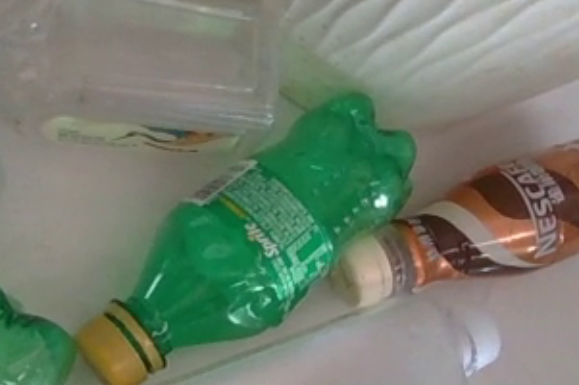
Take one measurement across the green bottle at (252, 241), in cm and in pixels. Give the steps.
True size ≈ 15.2 cm
Edge pixels: (102, 382), (375, 127)
Apparent size = √((375 - 102)² + (382 - 127)²) = 374 px
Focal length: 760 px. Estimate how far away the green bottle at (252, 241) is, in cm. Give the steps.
Distance = focal length · true size / apparent size = 760 · 15.2 / 374 = 30.9 cm
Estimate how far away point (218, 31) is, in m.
0.30
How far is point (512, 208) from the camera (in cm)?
35.4
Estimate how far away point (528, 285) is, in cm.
41.2
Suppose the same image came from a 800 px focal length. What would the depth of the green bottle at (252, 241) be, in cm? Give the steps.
Distance = focal length · true size / apparent size = 800 · 15.2 / 374 = 32.5 cm
